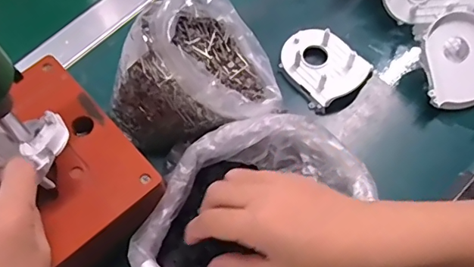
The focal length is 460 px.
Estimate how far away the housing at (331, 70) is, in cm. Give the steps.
Edge pixels: (298, 31), (348, 95)
True size ≈ 7.8 cm
Size in the image = sqrt((348 - 298)^2 + (95 - 31)^2) = 81 px
Distance = focal length * true size / size in the image = 460 * 7.8 / 81 = 44.3 cm
